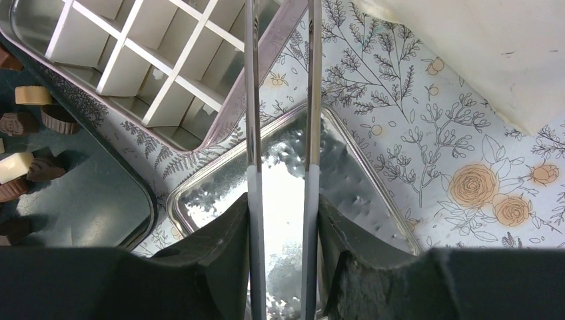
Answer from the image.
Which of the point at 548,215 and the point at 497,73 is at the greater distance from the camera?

The point at 548,215.

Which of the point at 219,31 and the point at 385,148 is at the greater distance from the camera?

The point at 385,148.

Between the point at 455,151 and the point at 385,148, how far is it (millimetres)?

58 millimetres.

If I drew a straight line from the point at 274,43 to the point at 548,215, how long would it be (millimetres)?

273 millimetres.

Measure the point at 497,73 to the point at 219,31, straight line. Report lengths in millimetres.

198 millimetres.

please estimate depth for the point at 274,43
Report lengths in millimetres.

221 millimetres.

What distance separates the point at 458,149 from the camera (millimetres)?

243 millimetres.

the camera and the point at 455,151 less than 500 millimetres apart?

Yep.

